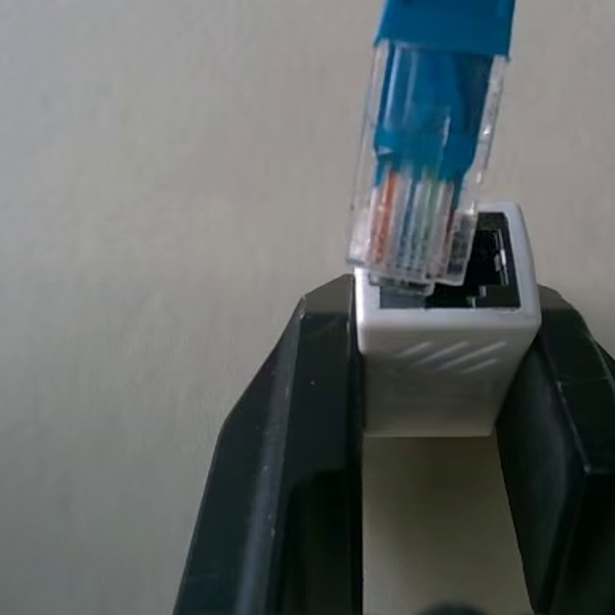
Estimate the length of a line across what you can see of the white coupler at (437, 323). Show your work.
Real size ≈ 2.1 cm
Edge pixels: (356, 331), (541, 315)
Apparent size = √((541 - 356)² + (331 - 315)²) = 186 px
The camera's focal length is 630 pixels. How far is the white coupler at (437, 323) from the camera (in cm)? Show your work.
Depth = focal length · real size / apparent size = 630 · 2.1 / 186 = 7.1 cm
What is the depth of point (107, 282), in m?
0.109
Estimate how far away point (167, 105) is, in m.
0.132
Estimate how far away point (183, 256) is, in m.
0.112
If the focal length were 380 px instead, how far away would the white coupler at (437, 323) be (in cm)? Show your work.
Depth = focal length · real size / apparent size = 380 · 2.1 / 186 = 4.3 cm
